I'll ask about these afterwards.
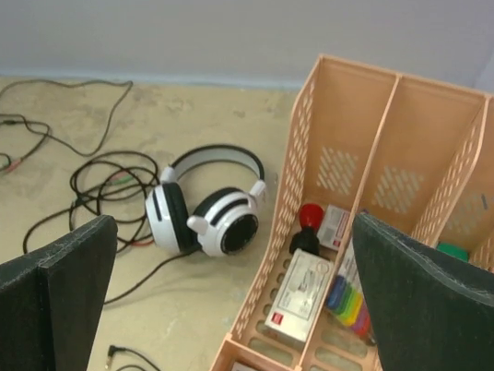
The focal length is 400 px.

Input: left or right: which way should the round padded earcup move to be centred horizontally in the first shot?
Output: Right
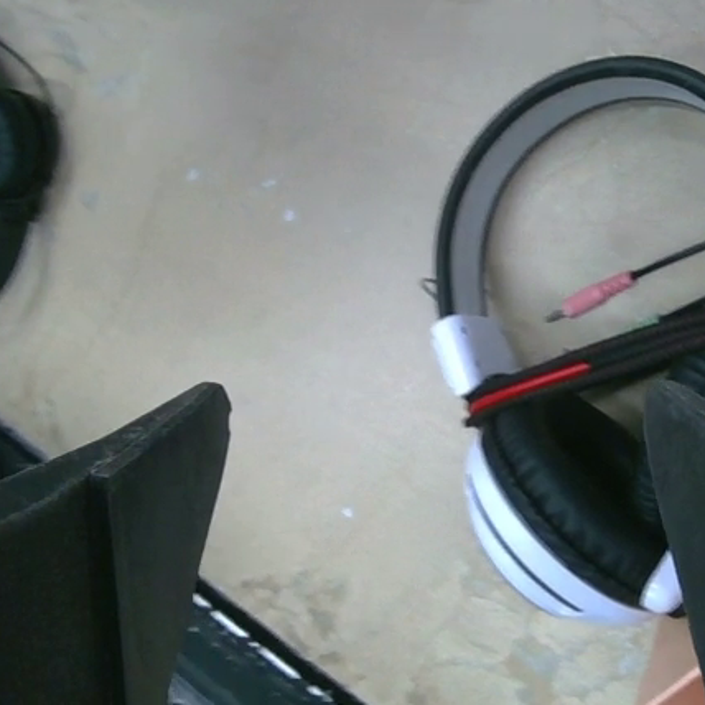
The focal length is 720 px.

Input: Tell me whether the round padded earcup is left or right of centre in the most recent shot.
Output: Right
